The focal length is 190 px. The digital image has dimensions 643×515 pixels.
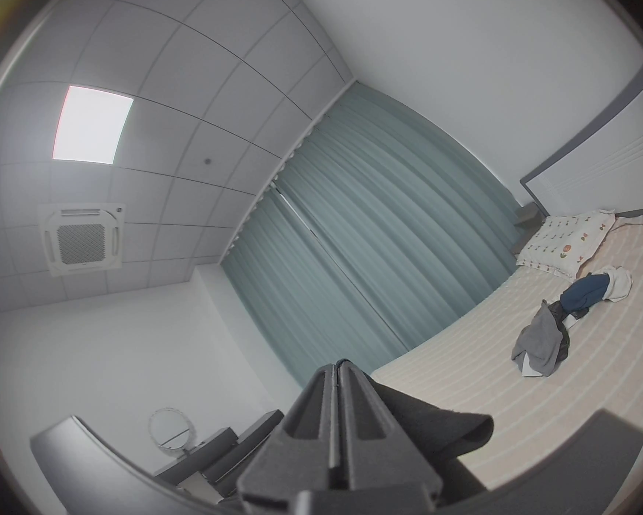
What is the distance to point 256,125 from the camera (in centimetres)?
168.6

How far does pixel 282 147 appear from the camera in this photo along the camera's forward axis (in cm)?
212.5

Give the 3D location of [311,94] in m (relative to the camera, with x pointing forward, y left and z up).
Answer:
(1.708, 0.126, 1.771)

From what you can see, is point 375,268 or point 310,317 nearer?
point 375,268

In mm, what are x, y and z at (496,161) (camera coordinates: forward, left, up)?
(1066, -1371, 781)

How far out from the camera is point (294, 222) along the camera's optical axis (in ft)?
7.417

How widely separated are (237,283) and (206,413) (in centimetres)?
186.2

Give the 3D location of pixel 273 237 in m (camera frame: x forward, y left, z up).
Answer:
(2.441, 0.626, 0.256)

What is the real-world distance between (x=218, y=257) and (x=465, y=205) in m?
3.367

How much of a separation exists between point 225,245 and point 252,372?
1.903 m

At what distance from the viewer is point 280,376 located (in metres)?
2.335

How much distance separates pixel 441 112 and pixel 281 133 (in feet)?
5.371

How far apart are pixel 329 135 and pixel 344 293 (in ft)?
5.870

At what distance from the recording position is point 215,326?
246.0 cm

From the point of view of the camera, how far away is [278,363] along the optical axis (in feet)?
8.105

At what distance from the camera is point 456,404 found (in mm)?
533

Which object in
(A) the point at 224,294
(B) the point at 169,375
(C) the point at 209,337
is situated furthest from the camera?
(A) the point at 224,294

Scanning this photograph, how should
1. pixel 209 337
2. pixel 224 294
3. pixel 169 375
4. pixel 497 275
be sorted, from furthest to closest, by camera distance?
pixel 224 294
pixel 209 337
pixel 169 375
pixel 497 275

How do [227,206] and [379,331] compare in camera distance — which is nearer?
[379,331]

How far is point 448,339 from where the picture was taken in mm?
1064

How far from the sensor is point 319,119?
80.07 inches

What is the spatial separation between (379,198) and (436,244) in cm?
68.7

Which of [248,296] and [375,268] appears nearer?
[375,268]
